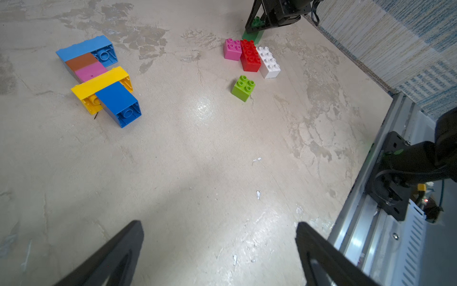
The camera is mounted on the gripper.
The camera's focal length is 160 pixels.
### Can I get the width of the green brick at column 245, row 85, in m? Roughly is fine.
0.03

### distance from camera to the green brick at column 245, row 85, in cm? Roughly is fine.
28

